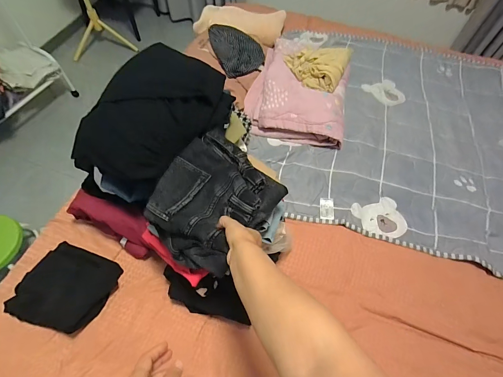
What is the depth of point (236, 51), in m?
1.02
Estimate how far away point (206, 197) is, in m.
0.56
